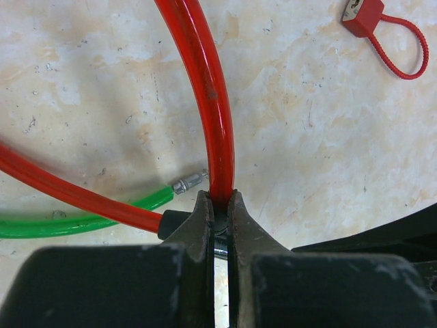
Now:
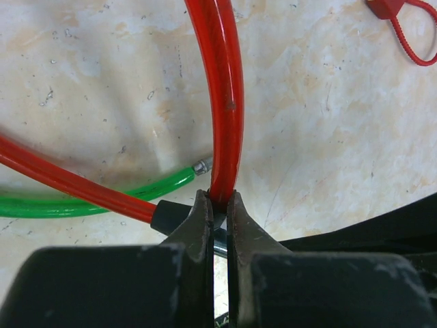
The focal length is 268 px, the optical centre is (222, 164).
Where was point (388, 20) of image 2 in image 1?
[366, 38]
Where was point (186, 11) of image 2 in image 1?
[160, 41]
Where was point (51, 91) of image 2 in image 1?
[34, 120]
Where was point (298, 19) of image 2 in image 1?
[273, 42]
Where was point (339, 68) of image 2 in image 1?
[319, 86]
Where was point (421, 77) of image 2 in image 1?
[409, 90]
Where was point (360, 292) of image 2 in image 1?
on the gripper
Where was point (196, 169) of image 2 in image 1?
[175, 188]
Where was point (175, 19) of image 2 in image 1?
[150, 49]
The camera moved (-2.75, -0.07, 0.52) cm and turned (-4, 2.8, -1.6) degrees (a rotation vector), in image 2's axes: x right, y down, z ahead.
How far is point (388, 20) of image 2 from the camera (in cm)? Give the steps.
Same point in image 1: (366, 38)
Lens distortion: small
With the camera's turn undone = (366, 38) rotated by (4, -2.8, 1.6) degrees = (358, 22)
Parallax in x = 358 - 388 = -30 px
Pixels from centre = 358 - 222 = 136 px
Depth = (focal length * move right - pixels from centre * move ahead) / parallax = (268 * (-2.75) - 136 * 0.52) / (-30) = (-737 - 70.72) / (-30) = -807.72 / (-30) = 26.9 cm
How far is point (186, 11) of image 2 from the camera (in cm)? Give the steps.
Same point in image 1: (160, 41)
Lens distortion: small
With the camera's turn undone = (160, 41) rotated by (4, -2.8, 1.6) degrees = (147, 14)
Parallax in x = 147 - 186 = -39 px
Pixels from centre = 147 - 222 = -75 px
Depth = (focal length * move right - pixels from centre * move ahead) / parallax = (268 * (-2.75) - (-75) * 0.52) / (-39) = (-737 - (-39)) / (-39) = -698 / (-39) = 17.9 cm
